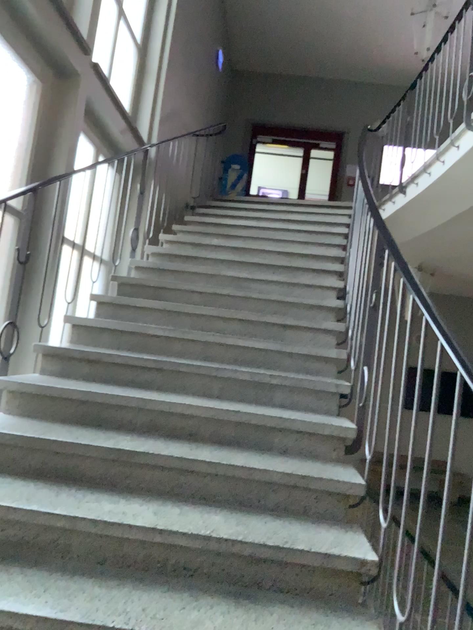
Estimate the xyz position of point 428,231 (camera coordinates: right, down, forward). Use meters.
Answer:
(1.83, -0.73, 5.00)

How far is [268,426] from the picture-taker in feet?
7.58

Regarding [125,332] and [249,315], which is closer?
[125,332]

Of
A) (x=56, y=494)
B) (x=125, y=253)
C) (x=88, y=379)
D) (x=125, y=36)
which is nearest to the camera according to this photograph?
(x=56, y=494)

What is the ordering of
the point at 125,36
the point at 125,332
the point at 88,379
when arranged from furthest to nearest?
1. the point at 125,36
2. the point at 125,332
3. the point at 88,379

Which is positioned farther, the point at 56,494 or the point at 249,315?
the point at 249,315

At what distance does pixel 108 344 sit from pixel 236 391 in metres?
0.84

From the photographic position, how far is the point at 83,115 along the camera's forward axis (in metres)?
3.77

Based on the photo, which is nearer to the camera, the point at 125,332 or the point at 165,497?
the point at 165,497

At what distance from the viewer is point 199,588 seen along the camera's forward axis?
1635 millimetres

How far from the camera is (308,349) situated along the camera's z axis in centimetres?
299

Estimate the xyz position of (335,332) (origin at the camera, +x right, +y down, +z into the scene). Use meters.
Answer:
(0.60, 0.15, 3.21)

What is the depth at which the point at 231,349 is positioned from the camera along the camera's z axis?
9.67ft

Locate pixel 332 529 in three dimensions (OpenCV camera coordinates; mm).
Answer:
(339, 774, 1850)

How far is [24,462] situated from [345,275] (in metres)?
2.46

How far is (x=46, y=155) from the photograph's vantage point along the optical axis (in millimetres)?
3365

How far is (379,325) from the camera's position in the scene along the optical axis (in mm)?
2084

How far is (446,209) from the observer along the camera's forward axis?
4.50 meters

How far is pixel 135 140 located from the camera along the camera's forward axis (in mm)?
4453

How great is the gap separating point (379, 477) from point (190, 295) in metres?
2.00

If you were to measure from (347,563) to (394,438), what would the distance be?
424mm

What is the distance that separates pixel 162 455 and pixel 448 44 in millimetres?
3902

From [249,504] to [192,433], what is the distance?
46cm
